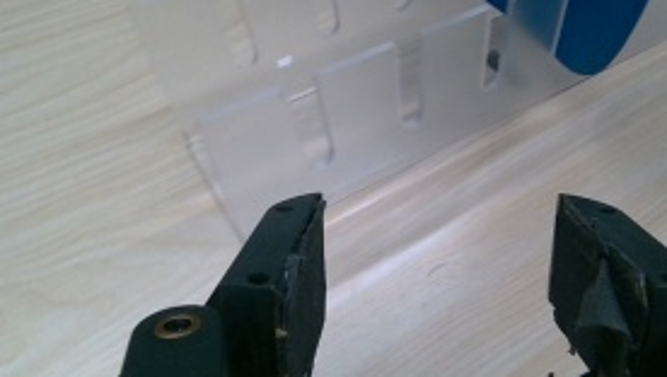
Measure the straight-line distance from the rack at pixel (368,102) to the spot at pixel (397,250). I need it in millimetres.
58
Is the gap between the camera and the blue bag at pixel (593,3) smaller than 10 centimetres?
no
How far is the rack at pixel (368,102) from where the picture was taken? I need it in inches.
7.0
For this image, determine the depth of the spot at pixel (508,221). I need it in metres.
0.204
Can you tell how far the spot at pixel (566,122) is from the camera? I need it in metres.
0.234
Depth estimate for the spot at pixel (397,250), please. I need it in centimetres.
20.0
